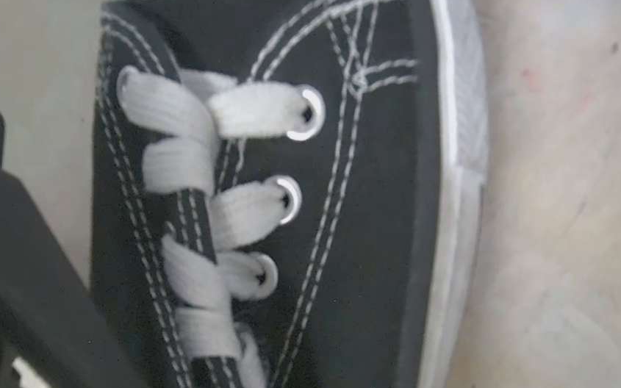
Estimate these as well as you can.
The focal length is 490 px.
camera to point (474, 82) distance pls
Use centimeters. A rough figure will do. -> 10 cm
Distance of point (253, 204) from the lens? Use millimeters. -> 95 mm
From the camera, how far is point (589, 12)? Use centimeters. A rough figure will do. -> 11 cm
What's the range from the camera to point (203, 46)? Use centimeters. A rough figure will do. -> 11 cm
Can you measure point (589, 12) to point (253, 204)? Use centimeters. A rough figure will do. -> 8 cm
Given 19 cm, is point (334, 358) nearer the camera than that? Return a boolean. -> true
